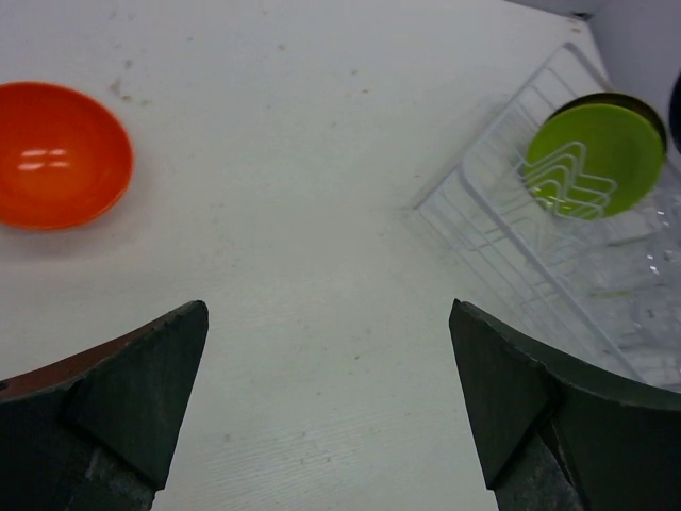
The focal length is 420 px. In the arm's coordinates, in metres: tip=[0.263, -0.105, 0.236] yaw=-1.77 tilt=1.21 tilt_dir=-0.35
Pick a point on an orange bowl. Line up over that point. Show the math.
Orange bowl: at (59, 154)
Where the gripper would land: (227, 372)
Gap right in the image ≈ -0.147 m
Gap up in the image ≈ 0.154 m
Image right, in the arm's axes = (cos(yaw), sin(yaw)) = (cos(-1.77), sin(-1.77)) = (-0.198, -0.980)
Image up, in the arm's axes = (-sin(yaw), cos(yaw)) = (0.980, -0.198)
Move = gap right * image right + gap up * image up = -0.147 * (-0.198, -0.980) + 0.154 * (0.980, -0.198) = (0.180, 0.114) m
Goal = tip + move = (0.263, -0.105) + (0.180, 0.114) = (0.443, 0.009) m
Length of the move = sqrt(0.180^2 + 0.114^2) = 0.213 m
Lined up before the move (within 0.02 m)? 0.213 >= 0.02, so no
